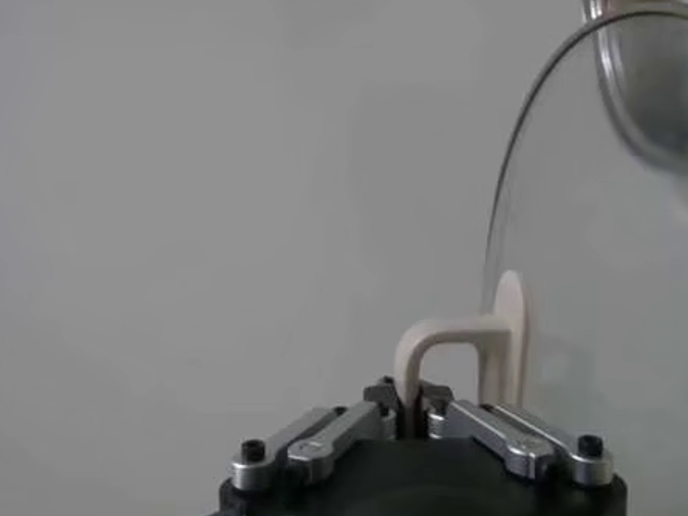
<question>The point at <144, 107> is how far from the camera, in centimeters? Roughly is fine.</question>
<answer>60 centimetres</answer>
<question>what is distance of the point at <158, 226> to the camera
Report lengths in centimeters. Roughly is fine.</question>
<answer>62 centimetres</answer>
<question>Distance of the point at <274, 385> relative to the point at <402, 183>, in centimeters? Roughly is fine.</question>
<answer>29 centimetres</answer>
<question>how far away is the point at <402, 183> from the camera in this shot
Report lengths in centimeters. Roughly is fine.</question>
<answer>56 centimetres</answer>
<question>100 centimetres — is the point at <503, 14> closer than that to the camera?</question>
<answer>Yes</answer>
<question>Let me know the depth of the point at <258, 30>. Report lengths in centimeters. Roughly is fine.</question>
<answer>57 centimetres</answer>
